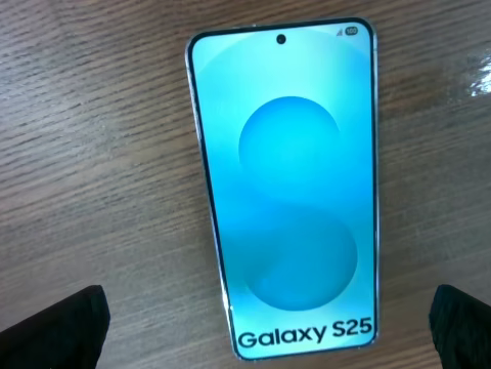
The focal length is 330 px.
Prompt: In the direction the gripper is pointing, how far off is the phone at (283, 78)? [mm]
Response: 58 millimetres

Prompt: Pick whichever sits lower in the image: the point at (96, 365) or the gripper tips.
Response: the point at (96, 365)

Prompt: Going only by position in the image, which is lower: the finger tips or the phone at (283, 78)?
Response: the finger tips

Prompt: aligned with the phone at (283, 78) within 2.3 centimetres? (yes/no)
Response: no

